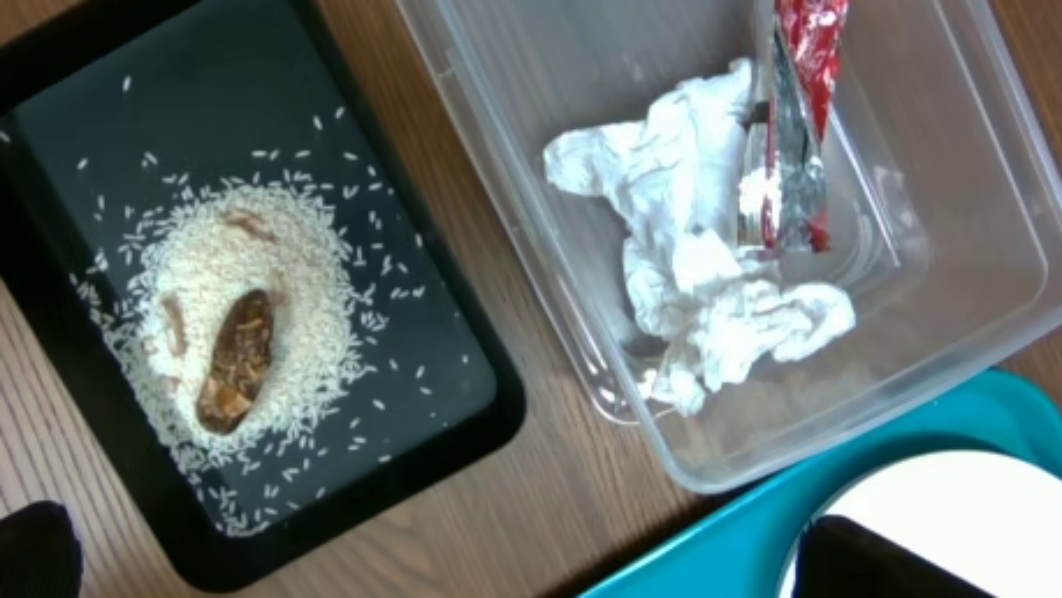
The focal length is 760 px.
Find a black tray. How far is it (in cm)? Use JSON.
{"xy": [235, 70], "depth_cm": 37.0}
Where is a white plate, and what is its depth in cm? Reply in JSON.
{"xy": [972, 508], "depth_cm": 39.5}
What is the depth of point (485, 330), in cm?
38.6
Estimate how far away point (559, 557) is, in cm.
39.8
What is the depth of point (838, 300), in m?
0.32
